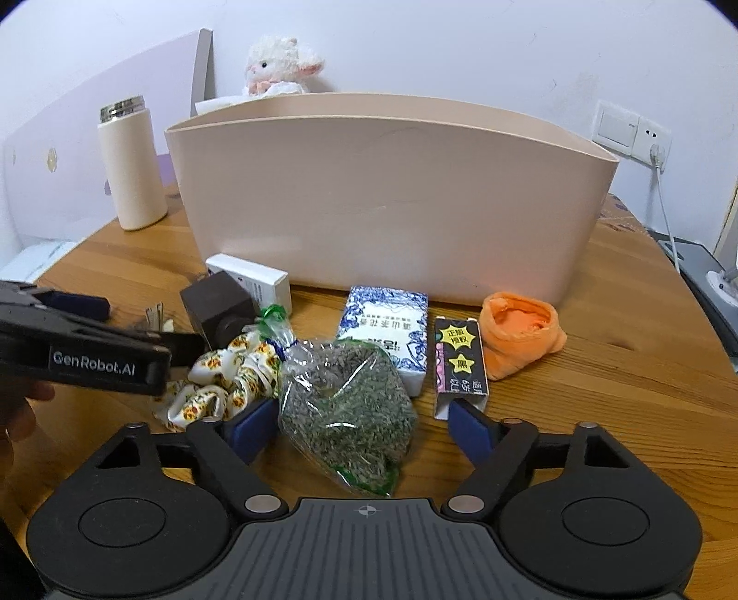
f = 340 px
Input: Given the point at (121, 206) and the point at (568, 265), return the one closer to the camera.
(A) the point at (121, 206)
(B) the point at (568, 265)
Output: (B) the point at (568, 265)
Input: How much more distant than the point at (501, 470) is the point at (363, 312)?
(A) 0.20 m
(B) 0.07 m
(C) 0.12 m
(D) 0.33 m
Output: (C) 0.12 m
Input: Estimate how far from the lens the point at (484, 262) is.
(A) 0.18 m
(B) 0.34 m
Output: (A) 0.18 m
Input: distance from camera to the point at (546, 60)?
(A) 0.40 m
(B) 0.81 m
Output: (A) 0.40 m
Input: What's the depth to the point at (204, 102)?
(A) 0.43 m
(B) 0.29 m
Output: (A) 0.43 m
